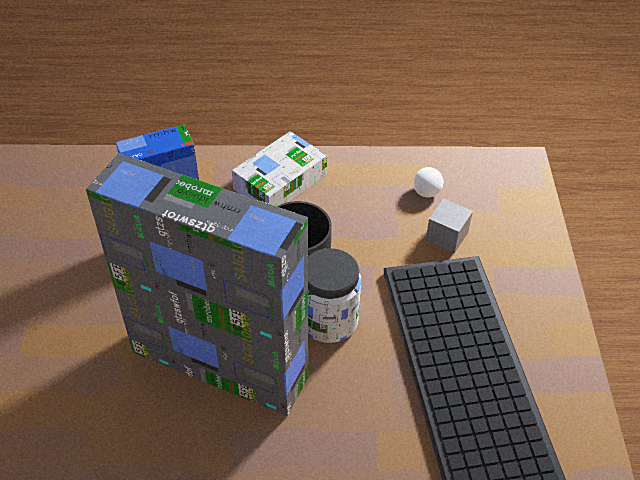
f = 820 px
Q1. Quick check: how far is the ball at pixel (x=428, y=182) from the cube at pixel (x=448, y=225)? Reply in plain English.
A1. As the crow flies, the ball at pixel (x=428, y=182) to the cube at pixel (x=448, y=225) is 9.1 cm.

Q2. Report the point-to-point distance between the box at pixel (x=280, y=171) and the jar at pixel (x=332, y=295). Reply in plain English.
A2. The estimated distance from the jar at pixel (x=332, y=295) to the box at pixel (x=280, y=171) is 27.9 cm.

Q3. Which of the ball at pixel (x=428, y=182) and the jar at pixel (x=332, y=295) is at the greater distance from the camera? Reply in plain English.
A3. In terms of distance to the camera, between the ball at pixel (x=428, y=182) and the jar at pixel (x=332, y=295) the larger belongs to the ball.

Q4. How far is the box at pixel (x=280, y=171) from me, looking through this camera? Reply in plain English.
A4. From where the picture was taken, the box at pixel (x=280, y=171) is about 116.4 cm away.

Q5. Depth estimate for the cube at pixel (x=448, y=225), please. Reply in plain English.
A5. The cube at pixel (x=448, y=225) has a depth from the camera of 109.3 cm.

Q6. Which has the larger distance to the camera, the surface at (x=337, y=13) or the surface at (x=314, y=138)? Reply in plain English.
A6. Of the surface at (x=337, y=13) and the surface at (x=314, y=138), the one sitting further away is the surface at (x=337, y=13).

